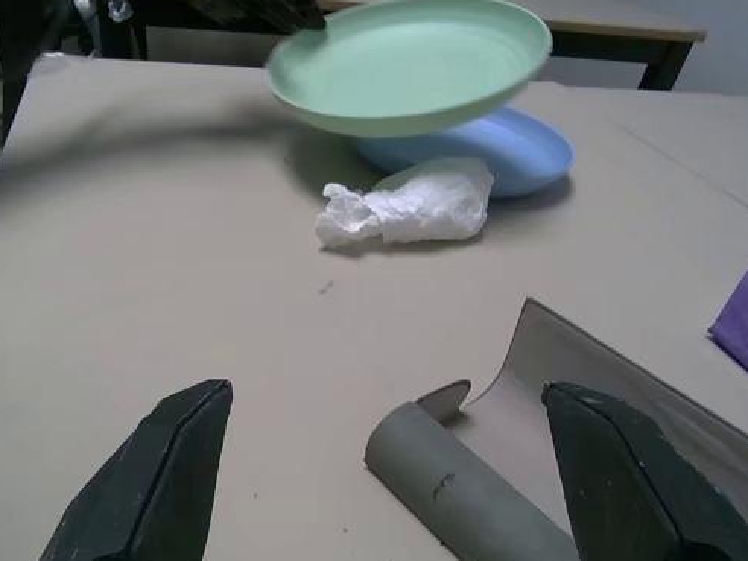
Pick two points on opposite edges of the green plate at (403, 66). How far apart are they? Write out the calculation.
Actual size ≈ 18.1 cm
Endpoints: (270, 86), (550, 46)
Size in pixels = √((550 − 270)² + (86 − 46)²) = 283 px
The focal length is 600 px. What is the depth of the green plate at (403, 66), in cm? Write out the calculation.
Depth = focal length × actual size ÷ size in pixels = 600 × 18.1 ÷ 283 = 38.4 cm
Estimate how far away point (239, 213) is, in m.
0.375
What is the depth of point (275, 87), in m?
0.404
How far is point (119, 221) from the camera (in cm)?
34.8
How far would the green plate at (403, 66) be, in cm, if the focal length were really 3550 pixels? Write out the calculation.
Depth = focal length × actual size ÷ size in pixels = 3550 × 18.1 ÷ 283 = 227.0 cm
